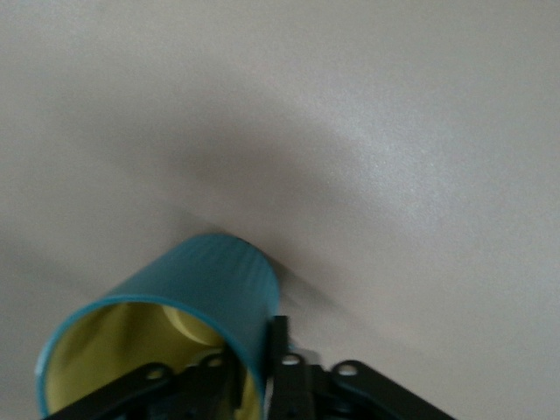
the spot at pixel column 23, row 368 distance to camera - 22.2 cm
the spot at pixel column 302, row 311 vs the spot at pixel column 296, row 30 farther - the spot at pixel column 302, row 311
farther from viewpoint the spot at pixel column 258, row 367 vs the spot at pixel column 217, row 109 - the spot at pixel column 217, row 109
the spot at pixel column 329, row 299 camera range - 20.0 cm
est. distance the spot at pixel column 302, row 311 to the spot at pixel column 296, row 30 - 15.7 cm
the spot at pixel column 251, row 257 observed depth - 18.0 cm
